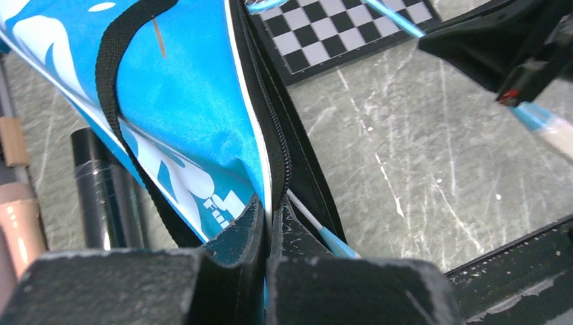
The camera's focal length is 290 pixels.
Input: Any idea how far point [371, 212] is from the black tube at [101, 183]? Answer in a sentence.
Output: The distance of point [371, 212] from the black tube at [101, 183] is about 0.387 m.
Input: Estimate depth: point [454, 134]. Tell me briefly.
Output: The camera depth at point [454, 134] is 0.503 m.
Input: how much behind the black tube at [101, 183] is point [349, 223]
Answer in a sentence.
Output: The difference in camera distance, point [349, 223] minus the black tube at [101, 183], is 0.082 m.
